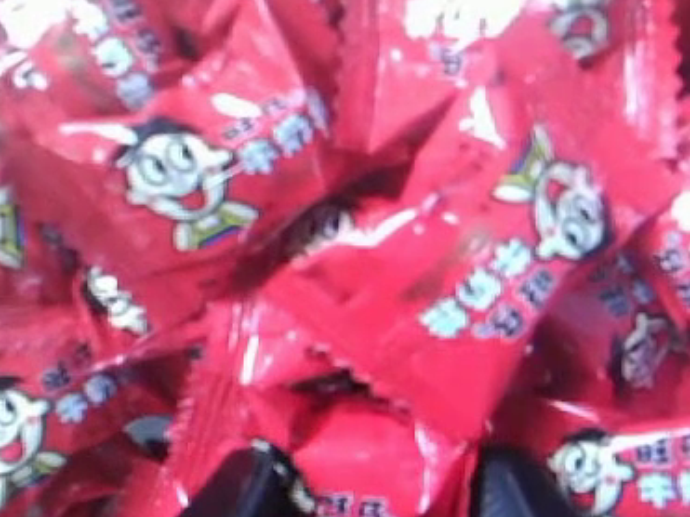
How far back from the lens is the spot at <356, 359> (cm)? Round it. 11 centimetres from the camera.
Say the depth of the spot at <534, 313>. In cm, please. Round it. Its depth is about 10 centimetres.
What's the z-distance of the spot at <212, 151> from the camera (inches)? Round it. It's about 4 inches away.
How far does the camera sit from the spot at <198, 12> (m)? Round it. Maybe 0.11 metres.
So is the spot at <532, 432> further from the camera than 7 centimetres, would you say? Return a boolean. true
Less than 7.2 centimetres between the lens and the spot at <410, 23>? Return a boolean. false
